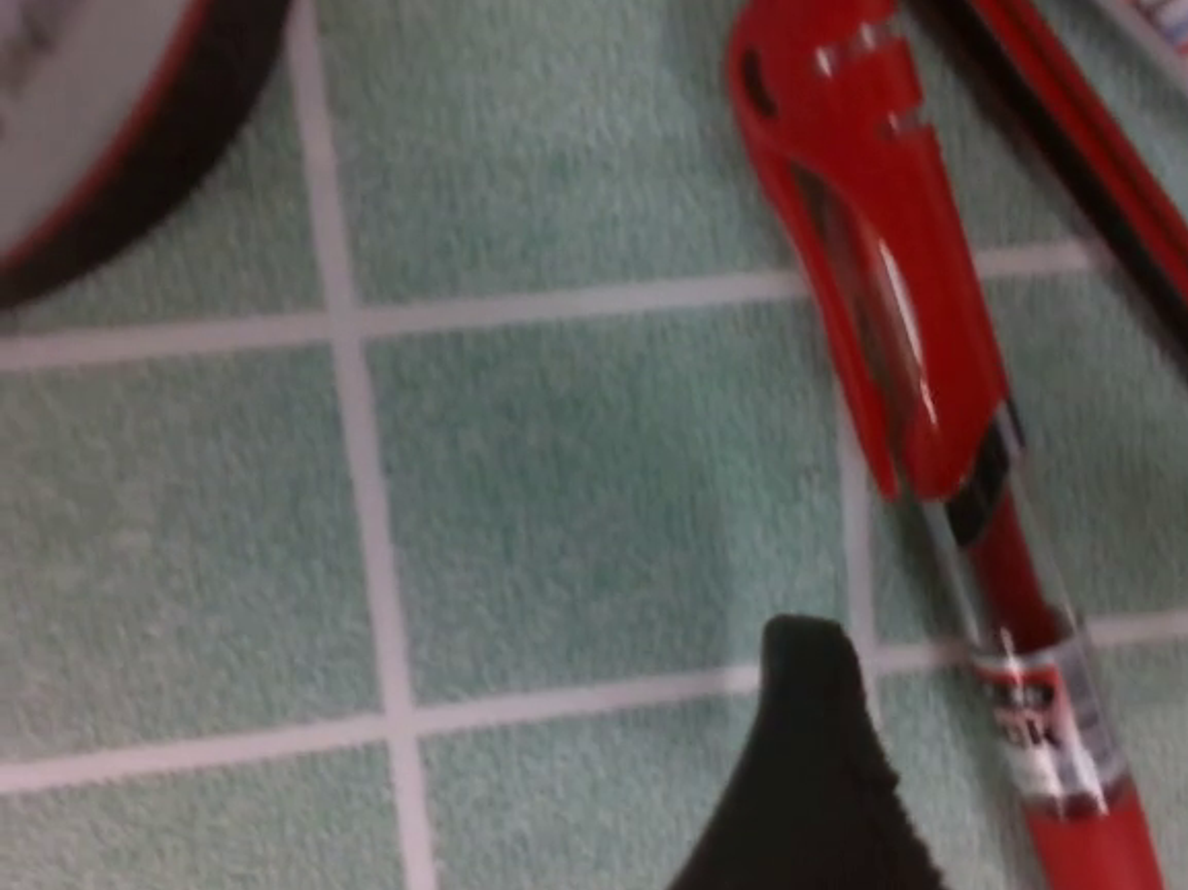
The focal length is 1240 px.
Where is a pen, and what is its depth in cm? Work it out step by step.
Position in the image: (845, 153)
Edges: (871, 469), (1018, 424)
Size in pixels = sqrt((1018 - 871)^2 + (469 - 424)^2) = 154 px
Actual size ≈ 1.4 cm
Distance = focal length * actual size / size in pixels = 1240 * 1.4 / 154 = 11.3 cm
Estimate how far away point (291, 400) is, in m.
0.115
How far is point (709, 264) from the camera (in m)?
0.119
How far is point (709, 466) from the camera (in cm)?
12.2
